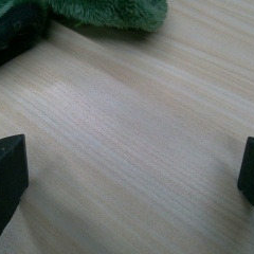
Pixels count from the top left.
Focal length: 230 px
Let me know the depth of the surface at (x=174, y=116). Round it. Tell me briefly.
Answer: The depth is 5 inches.
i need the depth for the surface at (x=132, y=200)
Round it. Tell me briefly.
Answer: I'd say 4 inches.
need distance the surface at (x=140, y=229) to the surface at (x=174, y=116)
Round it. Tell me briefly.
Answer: About 2 inches.
